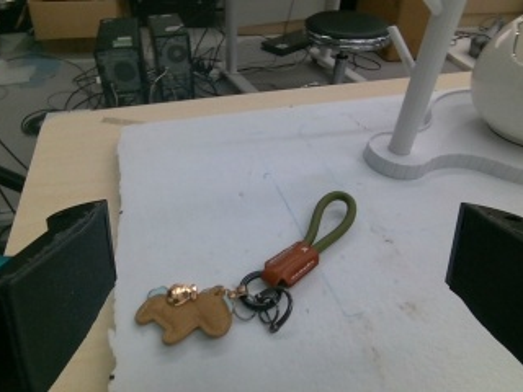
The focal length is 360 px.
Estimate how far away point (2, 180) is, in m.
1.052
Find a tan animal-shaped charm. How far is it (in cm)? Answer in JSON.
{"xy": [203, 312], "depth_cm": 21.2}
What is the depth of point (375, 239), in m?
0.268
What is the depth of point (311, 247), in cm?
24.2
